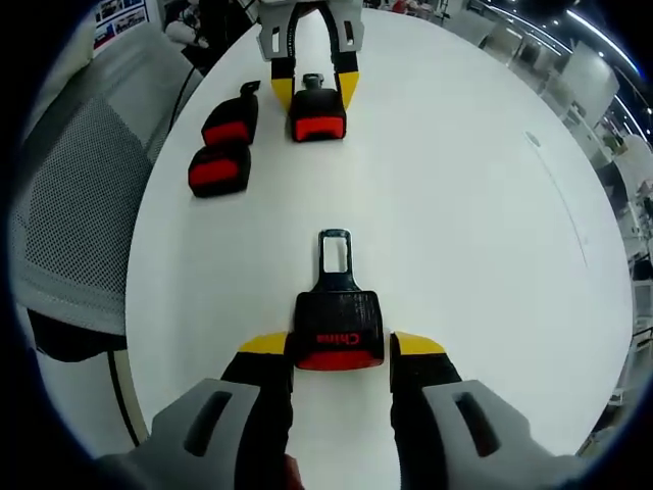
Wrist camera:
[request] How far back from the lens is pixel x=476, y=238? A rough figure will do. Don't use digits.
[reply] sixteen centimetres
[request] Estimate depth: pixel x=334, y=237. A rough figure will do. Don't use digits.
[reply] fifteen centimetres
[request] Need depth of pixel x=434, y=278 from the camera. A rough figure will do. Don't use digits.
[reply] fifteen centimetres
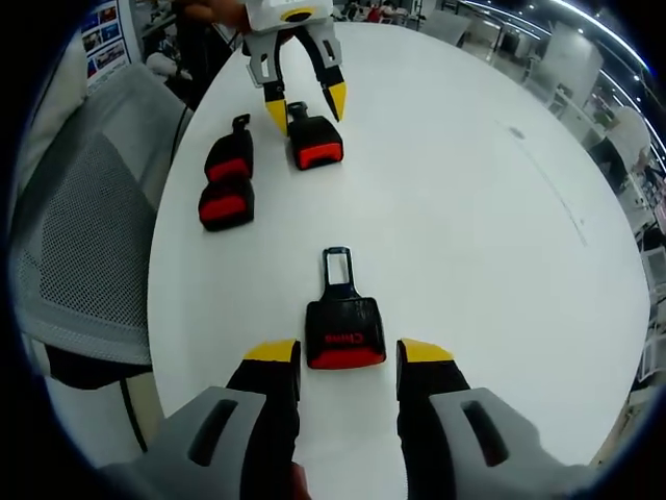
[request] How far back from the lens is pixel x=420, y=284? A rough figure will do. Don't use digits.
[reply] seventeen centimetres
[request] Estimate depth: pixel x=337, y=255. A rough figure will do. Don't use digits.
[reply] eighteen centimetres
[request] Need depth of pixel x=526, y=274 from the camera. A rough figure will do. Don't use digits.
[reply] eighteen centimetres
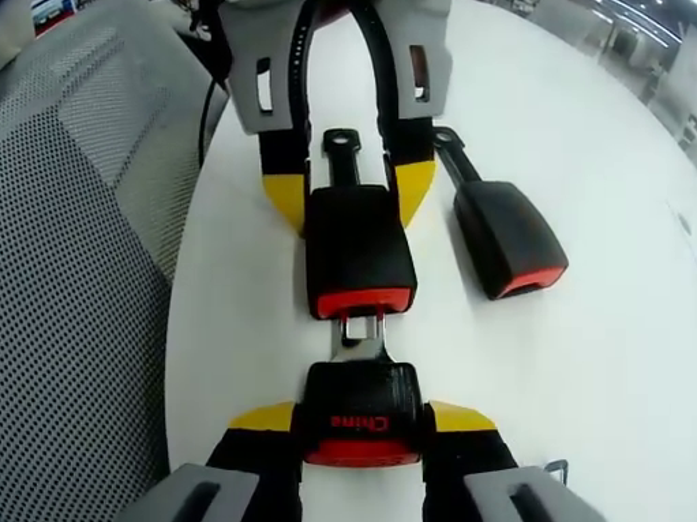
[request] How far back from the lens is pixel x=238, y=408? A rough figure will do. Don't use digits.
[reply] twelve centimetres
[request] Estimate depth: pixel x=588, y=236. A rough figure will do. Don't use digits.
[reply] nineteen centimetres
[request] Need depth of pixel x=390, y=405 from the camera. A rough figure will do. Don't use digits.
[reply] ten centimetres
